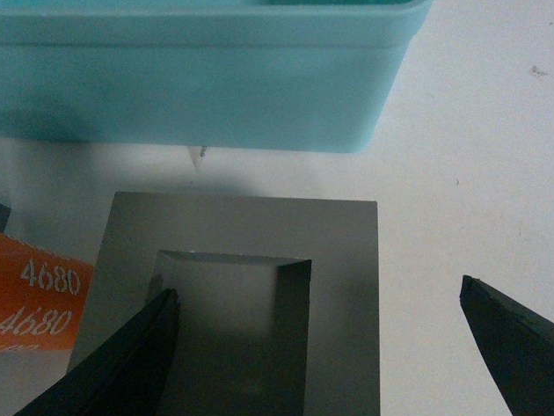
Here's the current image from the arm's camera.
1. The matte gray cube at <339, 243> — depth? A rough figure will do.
About 11 cm.
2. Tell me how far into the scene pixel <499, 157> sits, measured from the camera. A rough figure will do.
About 20 cm.
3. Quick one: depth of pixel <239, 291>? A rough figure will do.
About 11 cm.
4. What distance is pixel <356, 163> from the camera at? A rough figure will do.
About 21 cm.
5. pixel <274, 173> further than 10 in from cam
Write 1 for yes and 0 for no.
0
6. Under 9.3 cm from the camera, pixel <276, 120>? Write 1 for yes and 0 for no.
0
